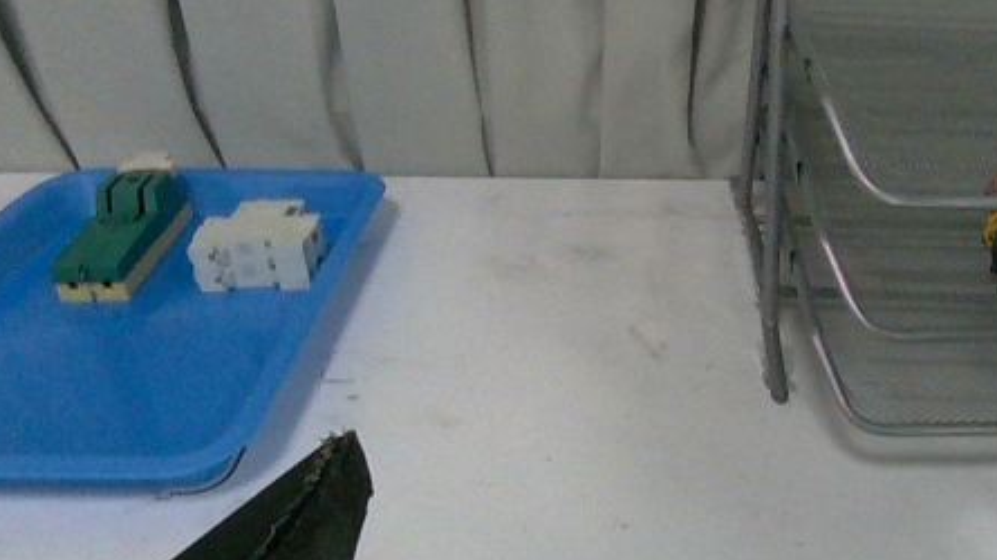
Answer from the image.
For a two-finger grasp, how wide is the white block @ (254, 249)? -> Best guess: 8.4 centimetres.
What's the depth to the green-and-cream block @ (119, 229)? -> 60.9 centimetres or so.
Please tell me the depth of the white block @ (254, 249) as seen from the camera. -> It's roughly 58.5 centimetres from the lens.
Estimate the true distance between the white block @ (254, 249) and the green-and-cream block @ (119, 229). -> ~10.7 centimetres
